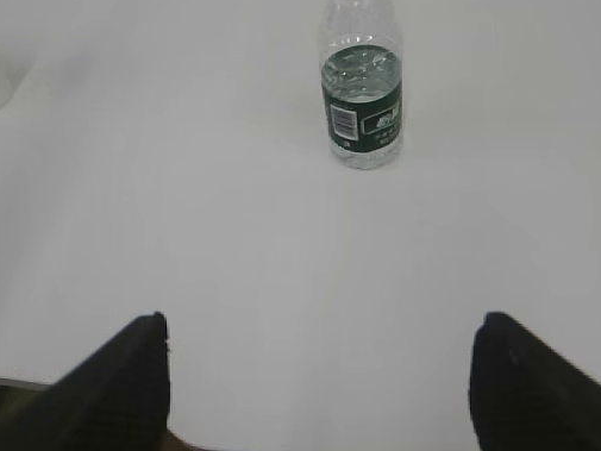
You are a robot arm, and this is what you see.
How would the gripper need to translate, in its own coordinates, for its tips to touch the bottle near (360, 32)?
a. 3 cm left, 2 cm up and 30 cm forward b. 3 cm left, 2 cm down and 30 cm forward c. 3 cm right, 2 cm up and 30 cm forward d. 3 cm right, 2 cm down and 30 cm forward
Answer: c. 3 cm right, 2 cm up and 30 cm forward
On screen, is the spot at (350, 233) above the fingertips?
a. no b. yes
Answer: b. yes
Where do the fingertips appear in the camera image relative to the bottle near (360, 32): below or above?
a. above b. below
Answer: b. below
